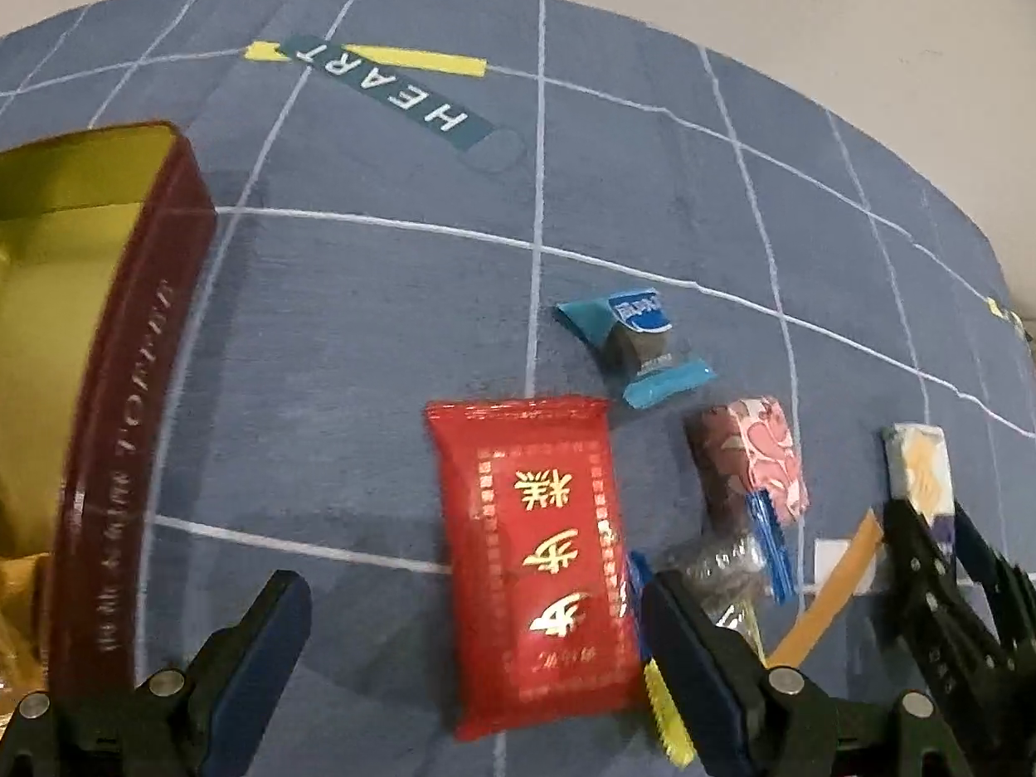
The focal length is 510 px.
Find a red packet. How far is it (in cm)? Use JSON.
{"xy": [546, 632], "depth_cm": 14.6}
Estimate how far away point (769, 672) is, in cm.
7.2
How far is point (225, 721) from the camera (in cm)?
6.5
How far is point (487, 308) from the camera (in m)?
0.19
